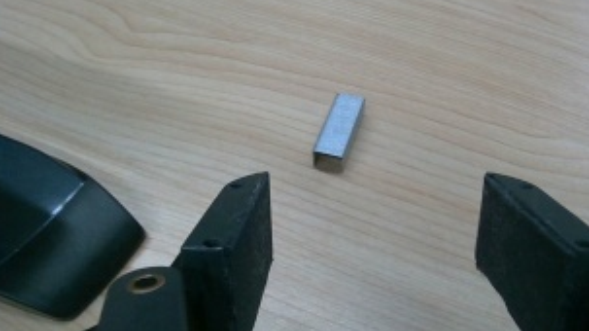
(1) Edge to edge, how wide is the silver staple strip?
Solution: around 0.013 m
